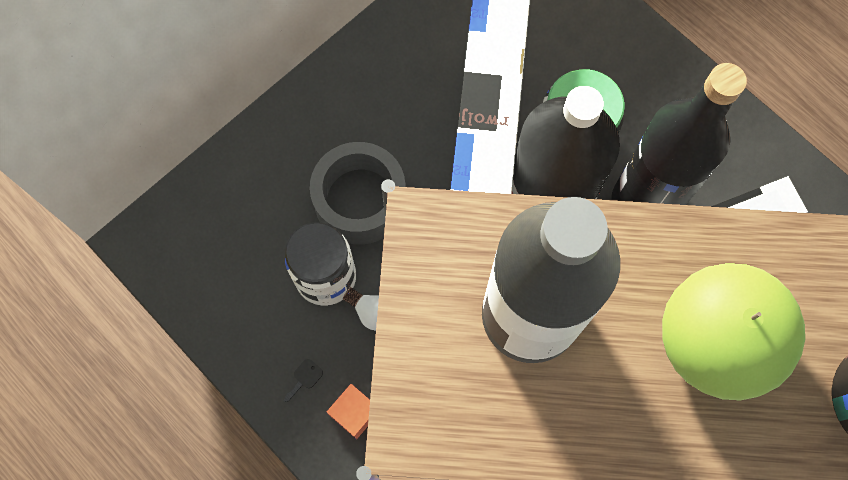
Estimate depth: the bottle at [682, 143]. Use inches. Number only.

33.0

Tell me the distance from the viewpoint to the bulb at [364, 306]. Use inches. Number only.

38.5

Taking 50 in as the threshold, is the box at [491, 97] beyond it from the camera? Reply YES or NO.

NO

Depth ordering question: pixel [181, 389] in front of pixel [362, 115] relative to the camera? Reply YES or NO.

NO

